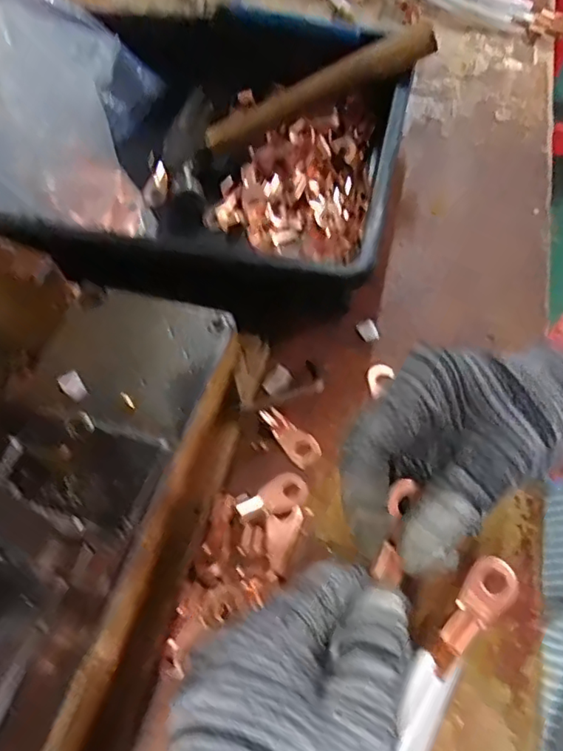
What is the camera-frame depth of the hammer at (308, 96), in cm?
43.9
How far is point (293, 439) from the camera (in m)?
0.34
